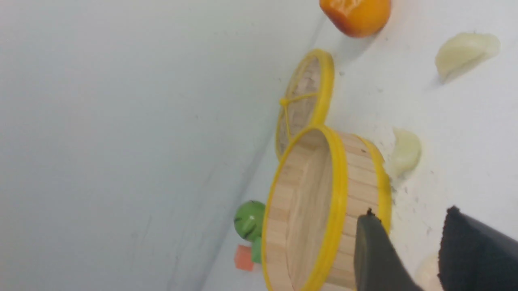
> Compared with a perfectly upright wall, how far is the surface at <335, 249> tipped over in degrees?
4
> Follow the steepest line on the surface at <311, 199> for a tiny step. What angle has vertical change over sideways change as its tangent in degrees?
1
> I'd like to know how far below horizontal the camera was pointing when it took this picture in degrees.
15
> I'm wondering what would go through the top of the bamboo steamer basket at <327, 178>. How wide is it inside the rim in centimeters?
21.9
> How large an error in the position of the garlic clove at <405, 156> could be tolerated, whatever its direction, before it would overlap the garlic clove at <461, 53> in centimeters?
5.6
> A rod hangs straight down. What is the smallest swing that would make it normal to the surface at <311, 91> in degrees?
14
